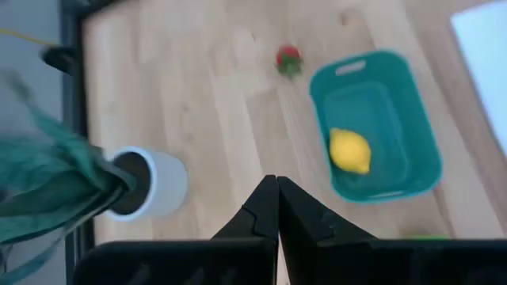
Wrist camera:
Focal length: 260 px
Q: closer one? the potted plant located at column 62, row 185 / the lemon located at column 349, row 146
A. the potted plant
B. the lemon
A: A
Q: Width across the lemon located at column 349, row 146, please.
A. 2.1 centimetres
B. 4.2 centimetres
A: B
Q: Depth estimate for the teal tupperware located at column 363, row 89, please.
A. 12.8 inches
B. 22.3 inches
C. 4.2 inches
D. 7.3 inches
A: A
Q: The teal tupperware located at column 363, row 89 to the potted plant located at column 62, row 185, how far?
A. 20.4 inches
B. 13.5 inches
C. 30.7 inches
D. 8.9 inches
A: B
